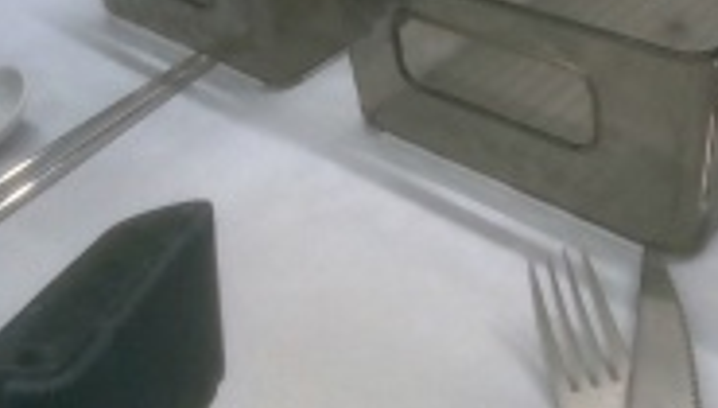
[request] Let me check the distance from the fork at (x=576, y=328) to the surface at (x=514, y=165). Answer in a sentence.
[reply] The estimated distance from the surface at (x=514, y=165) to the fork at (x=576, y=328) is 2.7 inches.
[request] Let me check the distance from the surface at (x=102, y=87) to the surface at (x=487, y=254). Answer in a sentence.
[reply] The estimated distance from the surface at (x=487, y=254) to the surface at (x=102, y=87) is 8.7 inches.
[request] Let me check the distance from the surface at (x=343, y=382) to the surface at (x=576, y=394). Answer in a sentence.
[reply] The estimated distance from the surface at (x=576, y=394) to the surface at (x=343, y=382) is 2.7 inches.
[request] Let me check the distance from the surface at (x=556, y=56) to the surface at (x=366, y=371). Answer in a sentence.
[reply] The estimated distance from the surface at (x=366, y=371) to the surface at (x=556, y=56) is 4.3 inches.
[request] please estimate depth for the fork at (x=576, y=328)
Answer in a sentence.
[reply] In camera coordinates, the fork at (x=576, y=328) has a depth of 9.9 inches.
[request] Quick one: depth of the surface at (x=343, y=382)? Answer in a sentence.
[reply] The camera is separated from the surface at (x=343, y=382) by 9.9 inches.
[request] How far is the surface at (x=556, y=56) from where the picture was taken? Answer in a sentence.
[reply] The z-distance from the camera to the surface at (x=556, y=56) is 9.7 inches.
